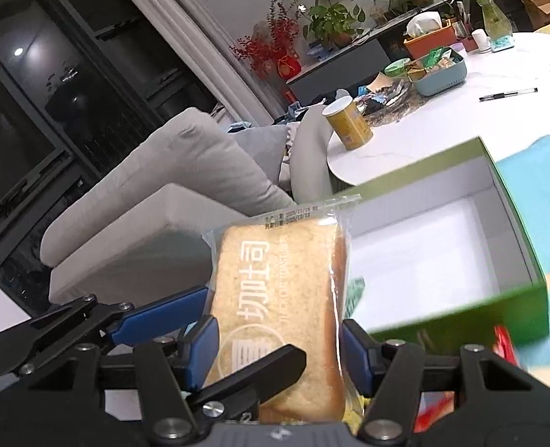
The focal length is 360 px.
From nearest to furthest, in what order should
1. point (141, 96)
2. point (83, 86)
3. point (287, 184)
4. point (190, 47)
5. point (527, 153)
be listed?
point (527, 153) → point (287, 184) → point (83, 86) → point (141, 96) → point (190, 47)

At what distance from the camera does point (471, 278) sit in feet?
0.945

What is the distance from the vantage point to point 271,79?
235.3 cm

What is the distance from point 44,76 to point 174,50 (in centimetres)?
92.1

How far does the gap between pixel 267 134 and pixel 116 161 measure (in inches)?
43.15

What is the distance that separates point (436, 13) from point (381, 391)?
1210mm

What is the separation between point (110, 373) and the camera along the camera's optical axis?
0.262 feet

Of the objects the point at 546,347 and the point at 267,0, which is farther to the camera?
the point at 267,0

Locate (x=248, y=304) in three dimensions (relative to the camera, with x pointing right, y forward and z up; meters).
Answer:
(-0.011, 0.144, -0.033)

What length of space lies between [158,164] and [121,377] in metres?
0.531

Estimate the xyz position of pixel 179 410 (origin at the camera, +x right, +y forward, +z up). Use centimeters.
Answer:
(-1.8, 6.0, -3.5)

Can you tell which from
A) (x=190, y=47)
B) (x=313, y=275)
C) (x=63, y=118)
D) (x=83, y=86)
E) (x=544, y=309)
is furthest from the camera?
(x=190, y=47)

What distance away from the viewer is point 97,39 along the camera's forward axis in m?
1.643

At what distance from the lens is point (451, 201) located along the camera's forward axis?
0.374m

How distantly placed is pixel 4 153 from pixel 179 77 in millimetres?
1329

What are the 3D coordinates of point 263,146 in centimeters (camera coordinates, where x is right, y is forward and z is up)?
(-2.7, 81.5, 17.7)

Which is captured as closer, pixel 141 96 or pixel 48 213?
pixel 48 213

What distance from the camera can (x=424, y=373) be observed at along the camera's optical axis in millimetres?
81

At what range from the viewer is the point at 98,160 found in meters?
1.517

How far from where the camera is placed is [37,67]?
133.5 cm

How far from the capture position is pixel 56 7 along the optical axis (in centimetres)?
143.5

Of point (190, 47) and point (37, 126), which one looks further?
point (190, 47)

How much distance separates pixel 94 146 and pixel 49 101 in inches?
12.64
